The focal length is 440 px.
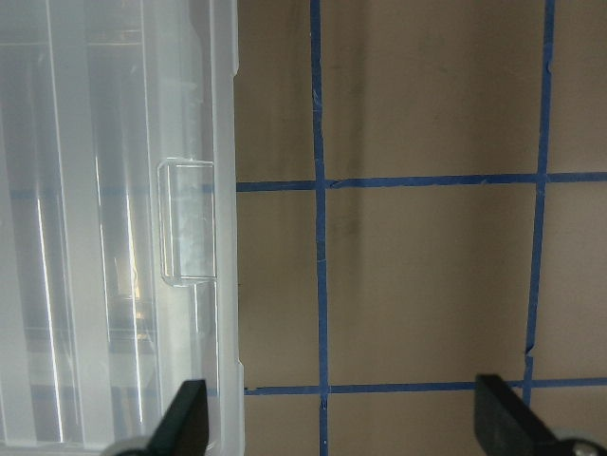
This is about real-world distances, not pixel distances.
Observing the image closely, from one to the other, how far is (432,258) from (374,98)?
18.4cm

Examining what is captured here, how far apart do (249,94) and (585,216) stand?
0.384 meters

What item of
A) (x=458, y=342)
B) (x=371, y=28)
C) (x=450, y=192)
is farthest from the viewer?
(x=458, y=342)

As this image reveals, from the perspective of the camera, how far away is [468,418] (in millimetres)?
524

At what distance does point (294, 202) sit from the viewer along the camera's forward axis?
1.563ft

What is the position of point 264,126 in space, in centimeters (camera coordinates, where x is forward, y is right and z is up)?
(46.2, -4.3, 10.6)

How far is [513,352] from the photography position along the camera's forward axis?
508mm

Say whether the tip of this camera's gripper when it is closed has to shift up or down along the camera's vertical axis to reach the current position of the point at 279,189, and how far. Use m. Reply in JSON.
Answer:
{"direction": "up", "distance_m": 0.099}

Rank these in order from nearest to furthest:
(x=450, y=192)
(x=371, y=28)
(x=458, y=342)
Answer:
(x=371, y=28) < (x=450, y=192) < (x=458, y=342)

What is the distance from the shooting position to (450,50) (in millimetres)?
449

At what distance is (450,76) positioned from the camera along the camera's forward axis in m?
0.454

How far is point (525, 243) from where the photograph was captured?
48.5 cm

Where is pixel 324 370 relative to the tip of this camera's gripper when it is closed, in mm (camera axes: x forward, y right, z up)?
(352, 11, -107)

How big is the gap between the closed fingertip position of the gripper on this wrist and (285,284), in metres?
0.335

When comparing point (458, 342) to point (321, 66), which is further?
point (458, 342)

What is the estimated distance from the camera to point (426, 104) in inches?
18.05

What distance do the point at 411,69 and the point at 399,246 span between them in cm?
18.5

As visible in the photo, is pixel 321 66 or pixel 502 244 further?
pixel 502 244

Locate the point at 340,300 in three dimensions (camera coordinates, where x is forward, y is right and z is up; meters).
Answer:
(0.497, 0.039, -0.082)

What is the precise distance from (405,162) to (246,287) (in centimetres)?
22.1

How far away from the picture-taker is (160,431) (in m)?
0.113

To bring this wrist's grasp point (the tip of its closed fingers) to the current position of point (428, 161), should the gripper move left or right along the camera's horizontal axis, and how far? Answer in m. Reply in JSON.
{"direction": "right", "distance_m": 0.119}

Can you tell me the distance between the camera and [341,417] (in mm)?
523

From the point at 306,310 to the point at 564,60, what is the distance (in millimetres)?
377

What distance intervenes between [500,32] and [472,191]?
162 mm

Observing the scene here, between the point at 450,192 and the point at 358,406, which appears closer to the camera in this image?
the point at 450,192

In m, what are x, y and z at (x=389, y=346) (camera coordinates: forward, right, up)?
(0.507, 0.096, -0.136)
